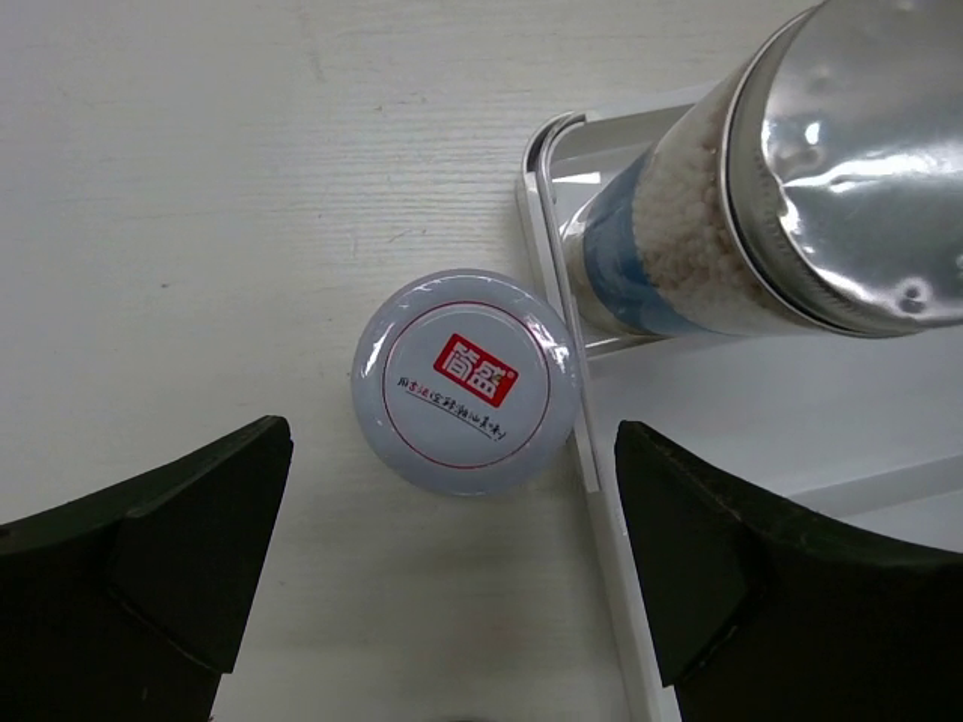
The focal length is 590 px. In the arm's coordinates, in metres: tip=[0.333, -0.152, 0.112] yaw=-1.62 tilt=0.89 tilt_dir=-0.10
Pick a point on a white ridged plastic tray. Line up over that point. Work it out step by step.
White ridged plastic tray: pixel (844, 424)
Spot straight below the gripper: (448, 429)
Offset right in the picture ≈ 0.171 m
Offset up in the picture ≈ -0.008 m
Picture right, in the arm's axes = (cos(yaw), sin(yaw)) = (cos(-1.62), sin(-1.62)) = (-0.049, -0.999)
Picture up, in the arm's axes = (-sin(yaw), cos(yaw)) = (0.999, -0.049)
Move = offset right × picture right + offset up × picture up = 0.171 × (-0.049, -0.999) + (-0.008) × (0.999, -0.049) = (-0.016, -0.170) m
New position = tip + move = (0.333, -0.152) + (-0.016, -0.170) = (0.317, -0.322) m
Distance to move = √((-0.016)² + (-0.170)²) = 0.171 m
Lined up already (within 0.02 m)? 0.171 ≥ 0.02, so no
